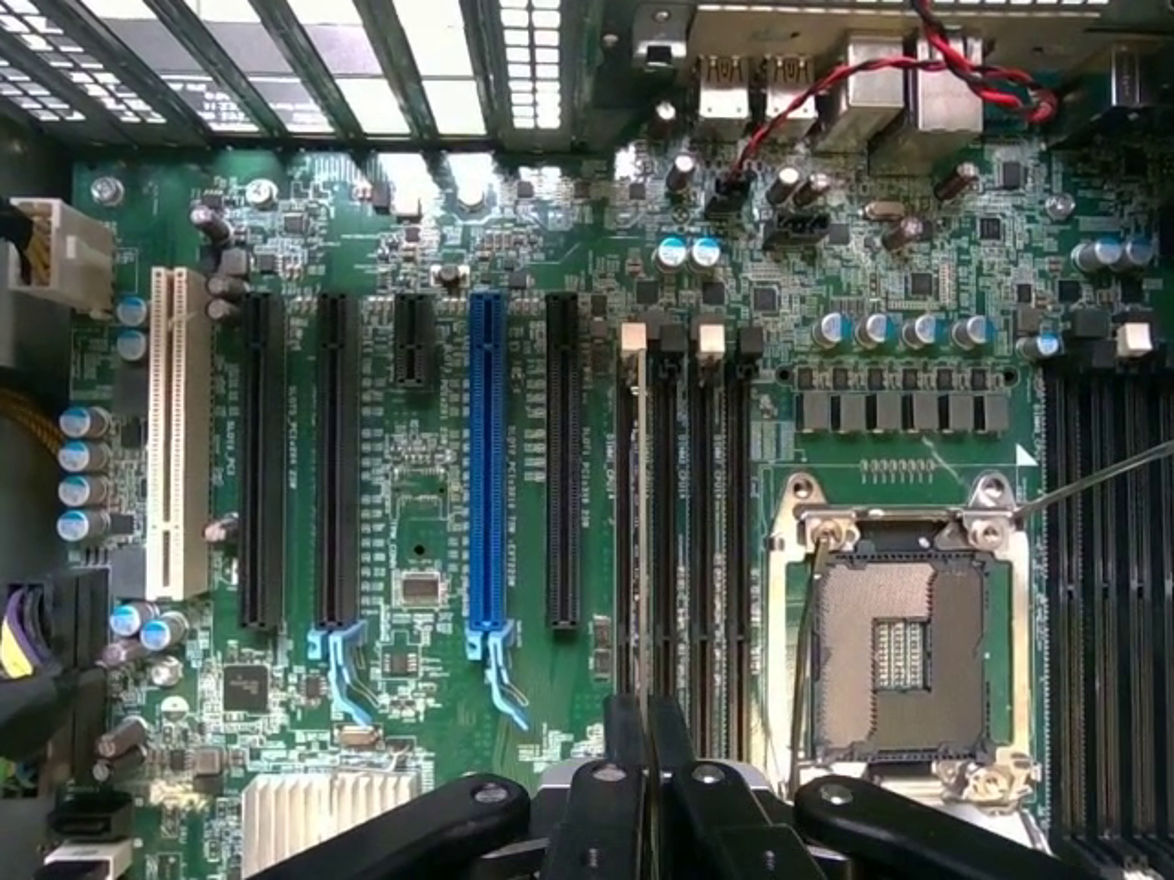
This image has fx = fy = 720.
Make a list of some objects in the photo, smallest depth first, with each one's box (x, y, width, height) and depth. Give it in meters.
1. white expansion slot: [145, 268, 66, 333]; 0.184 m
2. black expansion slot: [649, 324, 39, 373]; 0.189 m
3. blue expansion slot: [466, 292, 60, 438]; 0.190 m
4. black expansion slot: [725, 326, 40, 435]; 0.191 m
5. white heatsink: [242, 772, 176, 106]; 0.192 m
6. black memory slot: [316, 293, 44, 336]; 0.194 m
7. black memory slot: [237, 293, 51, 338]; 0.194 m
8. green motherboard: [72, 139, 1091, 741]; 0.195 m
9. black expansion slot: [393, 293, 44, 97]; 0.196 m
10. black memory slot: [686, 356, 35, 399]; 0.197 m
11. black expansion slot: [545, 293, 36, 338]; 0.199 m
12. black memory slot: [1046, 370, 40, 464]; 0.201 m
13. black memory slot: [615, 363, 22, 330]; 0.202 m
14. black memory slot: [1117, 383, 39, 451]; 0.203 m
15. black expansion slot: [1044, 345, 130, 531]; 0.204 m
16. black memory slot: [1084, 380, 39, 456]; 0.205 m

